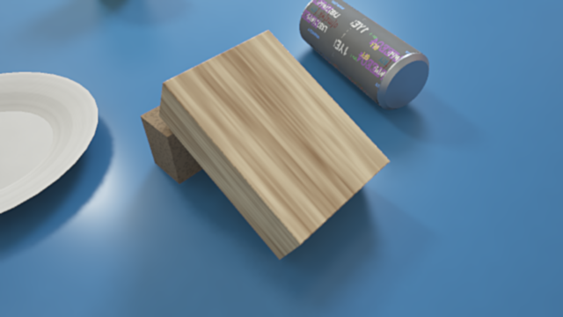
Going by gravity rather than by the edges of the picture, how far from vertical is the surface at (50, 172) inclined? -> about 70 deg
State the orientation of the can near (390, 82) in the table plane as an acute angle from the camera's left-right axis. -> about 61 deg
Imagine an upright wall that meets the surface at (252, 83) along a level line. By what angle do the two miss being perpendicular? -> about 26 deg
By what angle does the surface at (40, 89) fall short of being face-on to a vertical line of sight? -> about 20 deg
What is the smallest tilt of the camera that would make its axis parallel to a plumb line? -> about 45 deg
